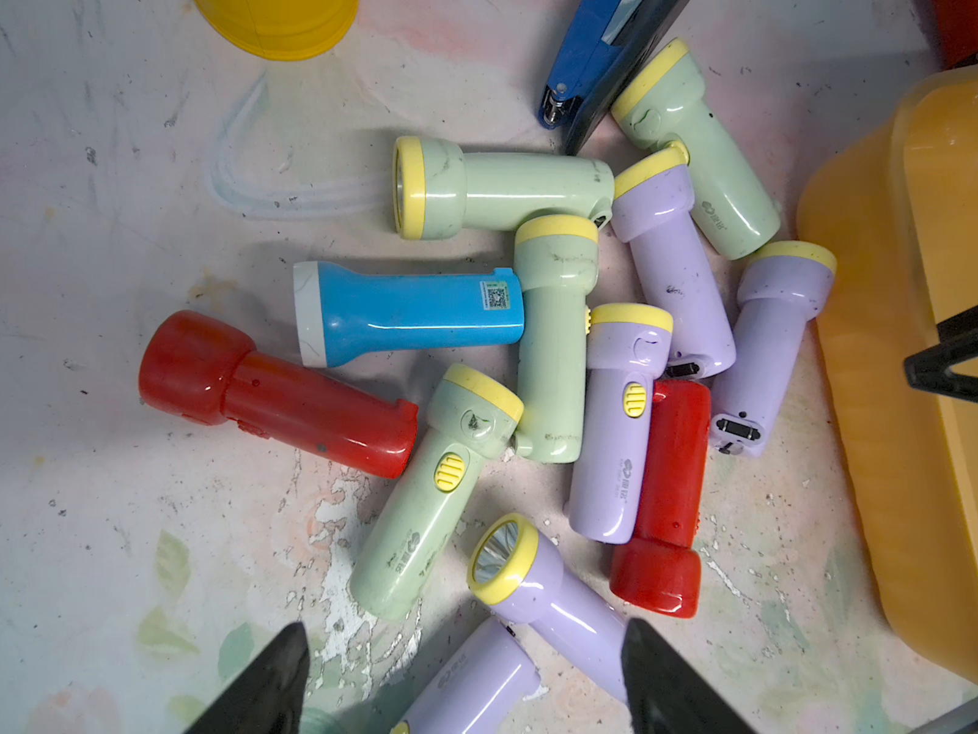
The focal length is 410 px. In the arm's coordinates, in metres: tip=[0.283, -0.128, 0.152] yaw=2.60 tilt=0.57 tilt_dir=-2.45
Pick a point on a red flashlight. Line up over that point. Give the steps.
Red flashlight: at (211, 380)
Where the gripper would land: (419, 518)
Offset right in the image ≈ -0.094 m
Offset up in the image ≈ 0.060 m
Image right, in the arm's axes = (cos(yaw), sin(yaw)) = (cos(2.60), sin(2.60)) = (-0.857, 0.516)
Image up, in the arm's axes = (-sin(yaw), cos(yaw)) = (-0.516, -0.857)
Move = offset right × image right + offset up × image up = -0.094 × (-0.857, 0.516) + 0.060 × (-0.516, -0.857) = (0.050, -0.100) m
New position = tip + move = (0.283, -0.128) + (0.050, -0.100) = (0.333, -0.228) m
Length of the move = √(0.050² + (-0.100)²) = 0.112 m
Lined up before the move (within 0.02 m)? 0.112 ≥ 0.02, so no
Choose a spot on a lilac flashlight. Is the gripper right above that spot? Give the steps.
Lilac flashlight: at (785, 284)
Where the gripper would land: (419, 518)
Offset right in the image ≈ 0.215 m
Offset up in the image ≈ 0.119 m
Image right, in the arm's axes = (cos(yaw), sin(yaw)) = (cos(2.60), sin(2.60)) = (-0.857, 0.516)
Image up, in the arm's axes = (-sin(yaw), cos(yaw)) = (-0.516, -0.857)
Move = offset right × image right + offset up × image up = 0.215 × (-0.857, 0.516) + 0.119 × (-0.516, -0.857) = (-0.246, 0.009) m
New position = tip + move = (0.283, -0.128) + (-0.246, 0.009) = (0.037, -0.119) m
Length of the move = √((-0.246)² + 0.009²) = 0.246 m
Lined up (within 0.02 m)? 0.246 ≥ 0.02, so no
